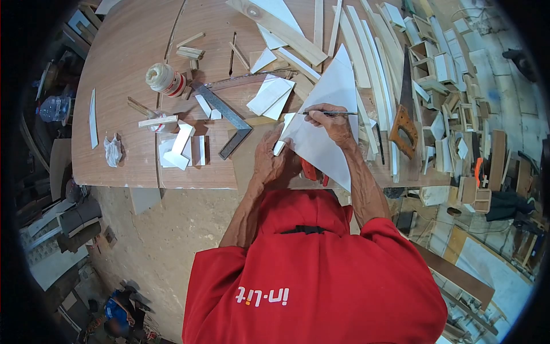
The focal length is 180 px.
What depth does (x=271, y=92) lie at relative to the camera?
0.45 metres

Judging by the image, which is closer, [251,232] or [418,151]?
[251,232]

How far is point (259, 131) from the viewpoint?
0.47m

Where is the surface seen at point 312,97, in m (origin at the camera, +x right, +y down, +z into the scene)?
(0.071, -0.207, 0.418)

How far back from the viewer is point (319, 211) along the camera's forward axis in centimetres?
42.6

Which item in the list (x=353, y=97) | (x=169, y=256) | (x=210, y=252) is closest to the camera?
(x=210, y=252)

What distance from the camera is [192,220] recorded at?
4.280ft

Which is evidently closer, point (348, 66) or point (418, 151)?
point (348, 66)

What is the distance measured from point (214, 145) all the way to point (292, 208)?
0.936ft

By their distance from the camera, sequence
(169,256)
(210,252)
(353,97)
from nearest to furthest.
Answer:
(210,252) → (353,97) → (169,256)

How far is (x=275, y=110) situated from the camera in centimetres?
45.1

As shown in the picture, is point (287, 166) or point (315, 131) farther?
point (287, 166)

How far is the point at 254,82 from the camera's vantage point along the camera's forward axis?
449 millimetres

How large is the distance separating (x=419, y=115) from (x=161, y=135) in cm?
90.6

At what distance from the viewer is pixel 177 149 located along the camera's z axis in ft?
1.40

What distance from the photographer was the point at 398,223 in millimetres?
1496

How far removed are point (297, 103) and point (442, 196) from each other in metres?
0.80

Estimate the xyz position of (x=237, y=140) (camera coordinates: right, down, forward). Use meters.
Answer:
(-0.127, -0.100, 0.455)

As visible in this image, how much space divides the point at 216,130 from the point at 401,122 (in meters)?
0.58

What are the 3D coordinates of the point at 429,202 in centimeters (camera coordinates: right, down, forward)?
(64.6, 10.7, 58.5)

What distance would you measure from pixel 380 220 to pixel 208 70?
61.6 cm

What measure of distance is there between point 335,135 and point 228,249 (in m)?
0.34

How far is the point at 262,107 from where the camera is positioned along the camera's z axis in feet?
1.46
